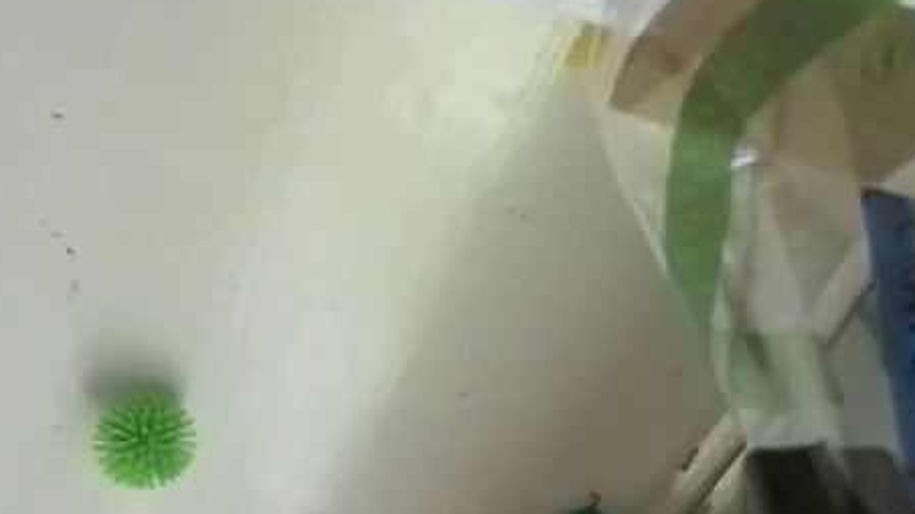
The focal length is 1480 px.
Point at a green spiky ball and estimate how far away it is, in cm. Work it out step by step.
Position in the image: (142, 432)
Edge pixels: (94, 439), (195, 439)
Span in pixels = 195 - 94 = 101 px
Physical span ≈ 3.8 cm
Depth = focal length · physical span / span in pixels = 1480 · 3.8 / 101 = 55.7 cm
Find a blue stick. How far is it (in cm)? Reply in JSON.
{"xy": [899, 260], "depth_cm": 17.0}
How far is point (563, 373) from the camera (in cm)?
61.2
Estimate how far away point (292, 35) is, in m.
0.476
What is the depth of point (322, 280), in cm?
55.4
